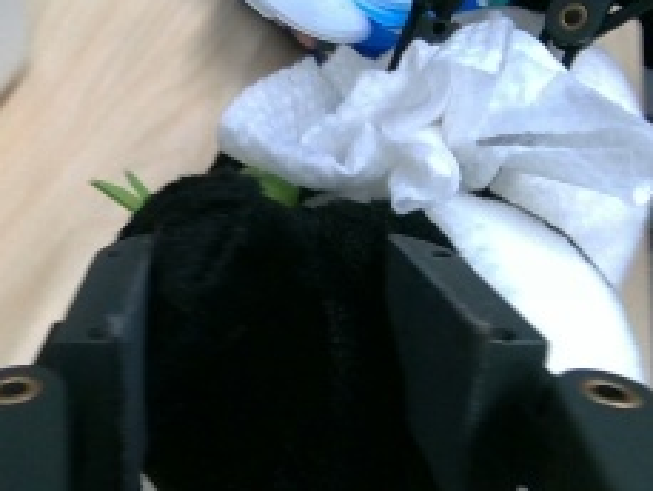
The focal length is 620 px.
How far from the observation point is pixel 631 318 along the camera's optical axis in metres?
0.305

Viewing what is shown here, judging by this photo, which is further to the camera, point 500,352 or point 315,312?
point 315,312

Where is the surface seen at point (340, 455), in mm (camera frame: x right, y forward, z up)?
(2, 100, -33)

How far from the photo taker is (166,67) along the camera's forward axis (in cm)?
34.4

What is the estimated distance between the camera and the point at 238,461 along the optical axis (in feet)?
0.341

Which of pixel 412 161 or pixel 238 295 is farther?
pixel 412 161

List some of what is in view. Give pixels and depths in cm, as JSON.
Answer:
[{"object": "plush", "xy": [283, 386], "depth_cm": 10.0}]

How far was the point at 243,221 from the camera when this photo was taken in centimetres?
10.6

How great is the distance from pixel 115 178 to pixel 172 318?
0.694 ft

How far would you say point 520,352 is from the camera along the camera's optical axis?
7.5 centimetres

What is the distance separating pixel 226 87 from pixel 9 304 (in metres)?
0.172

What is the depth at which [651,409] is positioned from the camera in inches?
2.75

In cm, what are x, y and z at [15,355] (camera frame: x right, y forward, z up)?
(-12.1, 22.4, -4.3)

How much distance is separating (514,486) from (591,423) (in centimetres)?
1.9

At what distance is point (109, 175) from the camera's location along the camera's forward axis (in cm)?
28.8

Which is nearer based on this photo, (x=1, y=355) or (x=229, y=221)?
(x=229, y=221)

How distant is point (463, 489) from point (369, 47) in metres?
0.287

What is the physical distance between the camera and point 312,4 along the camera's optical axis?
0.330 metres
